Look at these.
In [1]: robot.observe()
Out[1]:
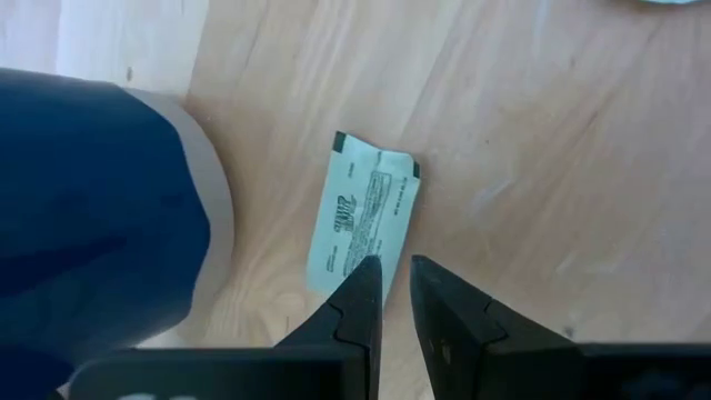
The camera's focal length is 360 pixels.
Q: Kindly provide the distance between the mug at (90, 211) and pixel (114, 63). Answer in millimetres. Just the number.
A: 112
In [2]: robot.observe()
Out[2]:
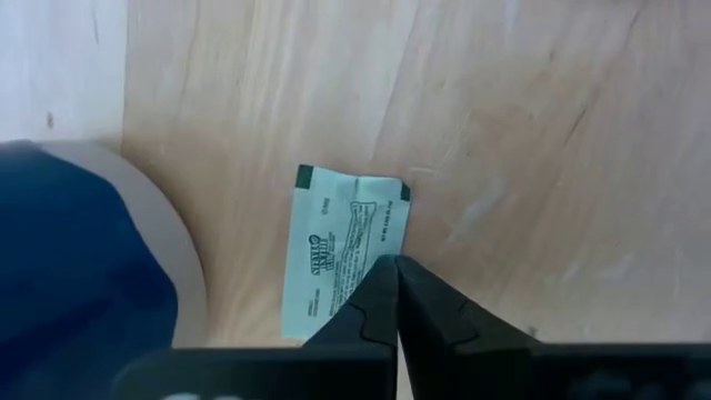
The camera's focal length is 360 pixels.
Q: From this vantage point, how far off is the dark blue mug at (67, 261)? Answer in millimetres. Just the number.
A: 79
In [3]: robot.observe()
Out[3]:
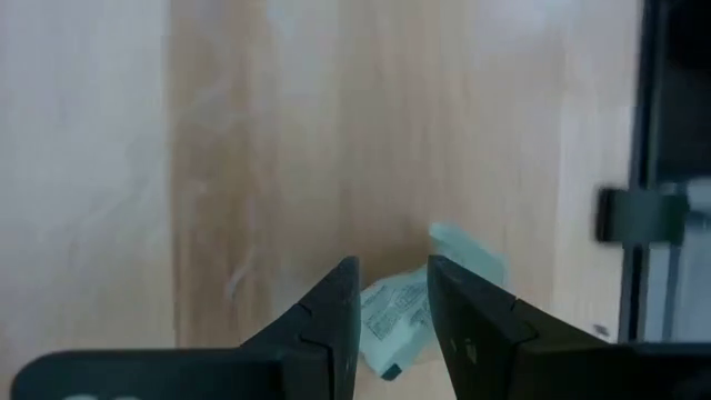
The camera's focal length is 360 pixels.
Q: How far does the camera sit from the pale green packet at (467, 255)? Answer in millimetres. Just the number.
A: 128
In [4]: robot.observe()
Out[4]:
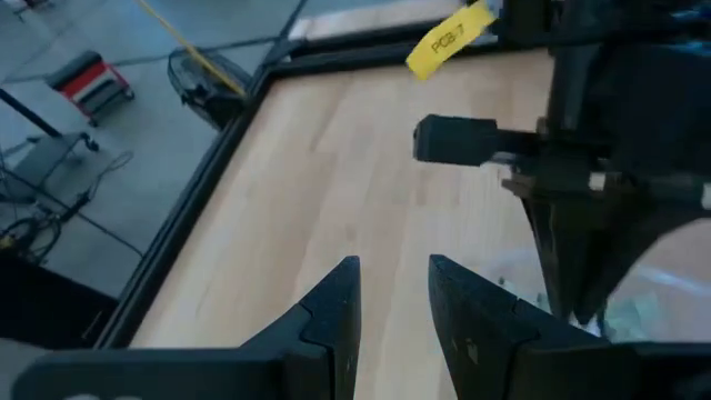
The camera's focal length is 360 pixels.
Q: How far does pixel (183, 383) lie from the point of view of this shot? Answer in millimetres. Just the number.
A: 36
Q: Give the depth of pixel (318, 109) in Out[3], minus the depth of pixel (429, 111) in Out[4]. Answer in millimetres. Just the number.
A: -310
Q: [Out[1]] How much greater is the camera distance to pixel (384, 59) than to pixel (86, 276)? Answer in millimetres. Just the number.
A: 23
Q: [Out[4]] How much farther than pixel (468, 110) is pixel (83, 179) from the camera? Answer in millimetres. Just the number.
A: 1871
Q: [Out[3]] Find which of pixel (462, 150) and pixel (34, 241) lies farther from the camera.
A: pixel (462, 150)
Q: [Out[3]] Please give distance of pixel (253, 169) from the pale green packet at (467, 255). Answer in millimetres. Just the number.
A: 78
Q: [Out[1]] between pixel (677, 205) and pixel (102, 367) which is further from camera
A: pixel (677, 205)
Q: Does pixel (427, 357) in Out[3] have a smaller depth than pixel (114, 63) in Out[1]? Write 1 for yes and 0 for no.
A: 1
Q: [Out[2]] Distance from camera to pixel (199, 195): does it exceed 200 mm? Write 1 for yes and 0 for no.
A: 0
